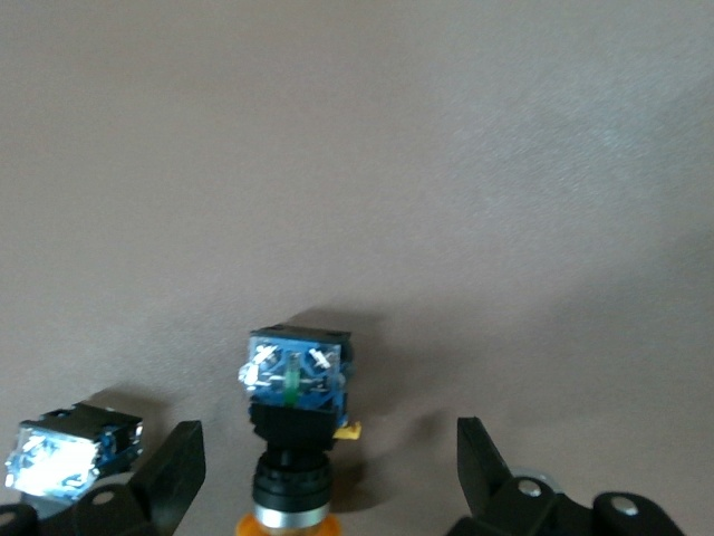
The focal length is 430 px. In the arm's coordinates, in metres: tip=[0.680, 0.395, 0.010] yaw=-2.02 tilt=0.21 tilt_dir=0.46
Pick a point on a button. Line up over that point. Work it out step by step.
Button: at (293, 408)
Going straight down, the gripper lands at: (331, 426)
Gap right in the image ≈ -0.008 m
Gap up in the image ≈ 0.013 m
Image right, in the arm's axes = (cos(yaw), sin(yaw)) = (cos(-2.02), sin(-2.02)) = (-0.434, -0.901)
Image up, in the arm's axes = (-sin(yaw), cos(yaw)) = (0.901, -0.434)
Move = gap right × image right + gap up × image up = -0.008 × (-0.434, -0.901) + 0.013 × (0.901, -0.434) = (0.015, 0.002) m
New position = tip + move = (0.680, 0.395) + (0.015, 0.002) = (0.695, 0.397) m
Distance to move = √(0.015² + 0.002²) = 0.015 m
Lined up before moving (within 0.02 m)? 0.015 < 0.02, so yes
